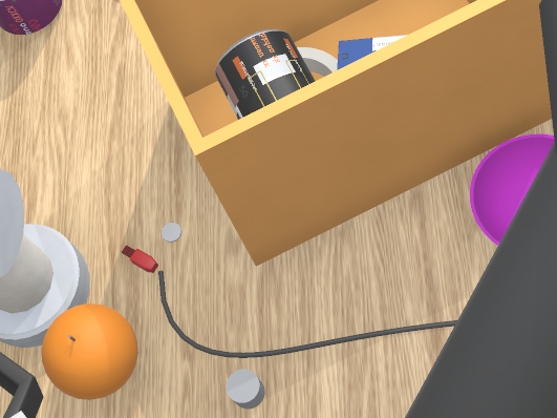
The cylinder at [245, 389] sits 744 mm from the camera.
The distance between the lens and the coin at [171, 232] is 836 mm.
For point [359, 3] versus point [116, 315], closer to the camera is point [116, 315].
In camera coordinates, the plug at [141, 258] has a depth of 819 mm.
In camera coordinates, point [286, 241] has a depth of 794 mm.
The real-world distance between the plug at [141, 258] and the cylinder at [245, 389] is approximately 159 mm.
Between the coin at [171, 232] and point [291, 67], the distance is 188 mm.
